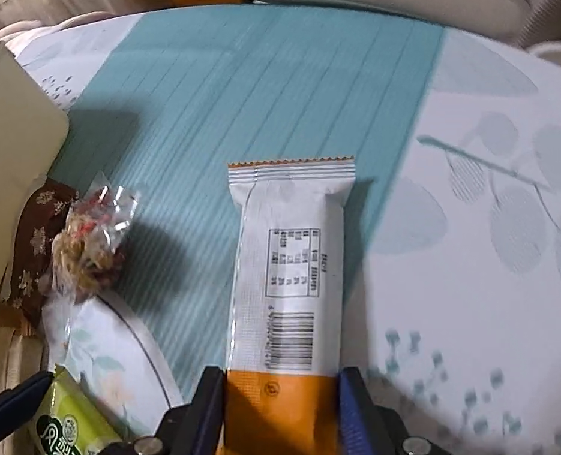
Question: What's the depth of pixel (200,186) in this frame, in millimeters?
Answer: Looks like 171 mm.

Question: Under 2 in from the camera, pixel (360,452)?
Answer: no

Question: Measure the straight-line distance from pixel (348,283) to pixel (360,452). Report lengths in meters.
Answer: Around 0.070 m.

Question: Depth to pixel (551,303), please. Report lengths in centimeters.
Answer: Maybe 11.5 cm.

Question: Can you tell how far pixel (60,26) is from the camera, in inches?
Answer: Looks like 19.6 in.

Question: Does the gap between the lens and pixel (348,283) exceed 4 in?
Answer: yes

